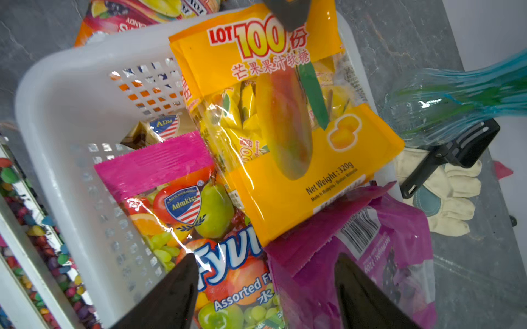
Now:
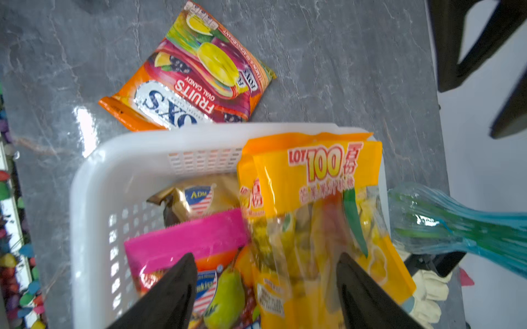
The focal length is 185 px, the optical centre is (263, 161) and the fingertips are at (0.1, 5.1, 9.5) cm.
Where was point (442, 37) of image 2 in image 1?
out of view
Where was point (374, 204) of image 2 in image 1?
[343, 76]
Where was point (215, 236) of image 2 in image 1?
[186, 156]
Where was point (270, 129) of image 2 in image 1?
[192, 22]
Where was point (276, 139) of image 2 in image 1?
[197, 27]
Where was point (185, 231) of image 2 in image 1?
[154, 154]
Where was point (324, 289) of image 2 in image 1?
[279, 161]
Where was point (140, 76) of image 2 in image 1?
[84, 31]
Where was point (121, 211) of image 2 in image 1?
[87, 145]
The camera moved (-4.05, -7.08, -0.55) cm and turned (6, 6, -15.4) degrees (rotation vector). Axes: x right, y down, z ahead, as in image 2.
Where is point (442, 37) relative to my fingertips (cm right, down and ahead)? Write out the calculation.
In image 1: out of view, so can't triangulate
Estimated depth ≈ 9.9 cm
Right of the camera ≈ 9.7 cm
Down from the camera ≈ -6.2 cm
Offset = (right, down, depth) - fingertips = (9.7, -6.2, 9.9) - (0.1, 5.1, 9.5) = (9.6, -11.3, 0.4) cm
Is that point where the fingertips would close? no
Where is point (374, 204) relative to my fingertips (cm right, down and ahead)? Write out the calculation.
In image 1: (343, 76)
Lens distortion: small, but non-square pixels can throw off triangulation
Estimated depth ≈ 17.0 cm
Right of the camera ≈ 10.1 cm
Down from the camera ≈ 3.7 cm
Offset = (right, down, depth) - fingertips = (10.1, 3.7, 17.0) - (0.1, 5.1, 9.5) = (10.0, -1.4, 7.5) cm
Is that point where the fingertips would close? no
